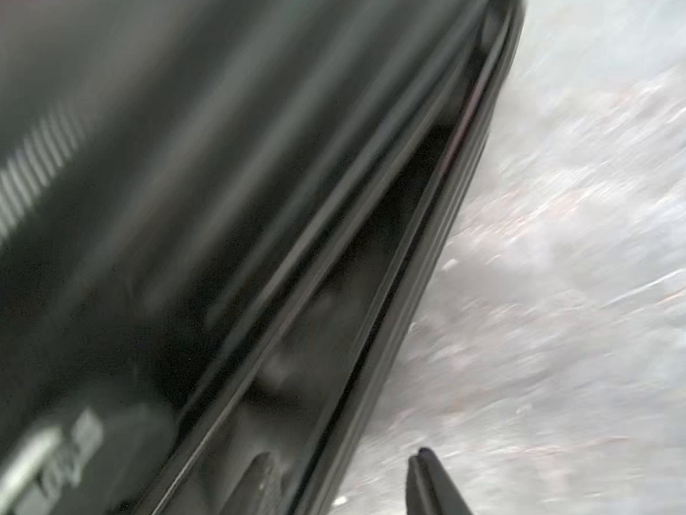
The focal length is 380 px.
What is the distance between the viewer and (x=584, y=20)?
1.008ft

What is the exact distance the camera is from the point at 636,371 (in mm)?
206

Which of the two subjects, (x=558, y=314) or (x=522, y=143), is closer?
(x=558, y=314)

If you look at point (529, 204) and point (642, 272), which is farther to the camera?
point (529, 204)

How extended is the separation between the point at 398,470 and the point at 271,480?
0.146 m

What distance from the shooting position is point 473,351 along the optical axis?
22.6cm

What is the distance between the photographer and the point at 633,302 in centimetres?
22.0

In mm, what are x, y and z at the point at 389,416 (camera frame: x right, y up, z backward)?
(27, -86, -221)

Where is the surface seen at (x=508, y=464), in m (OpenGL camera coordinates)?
(0.088, -0.102, -0.200)

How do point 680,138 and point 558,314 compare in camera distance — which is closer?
point 558,314

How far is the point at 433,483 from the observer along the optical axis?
0.261 ft

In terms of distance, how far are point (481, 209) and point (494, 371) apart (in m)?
0.101

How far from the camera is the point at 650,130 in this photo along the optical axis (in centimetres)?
25.9

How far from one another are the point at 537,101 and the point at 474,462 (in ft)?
0.780

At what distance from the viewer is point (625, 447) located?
0.635 feet

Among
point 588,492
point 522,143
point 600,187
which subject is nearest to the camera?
point 588,492

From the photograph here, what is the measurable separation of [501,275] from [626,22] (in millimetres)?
222

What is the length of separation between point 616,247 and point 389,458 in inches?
7.10

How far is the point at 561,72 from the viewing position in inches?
11.49

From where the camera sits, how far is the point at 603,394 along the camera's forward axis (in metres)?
0.205

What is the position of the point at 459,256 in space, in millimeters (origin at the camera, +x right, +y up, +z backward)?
(76, 1, -251)

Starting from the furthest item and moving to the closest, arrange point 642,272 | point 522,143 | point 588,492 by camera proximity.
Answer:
point 522,143
point 642,272
point 588,492

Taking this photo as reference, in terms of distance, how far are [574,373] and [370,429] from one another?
0.386 feet
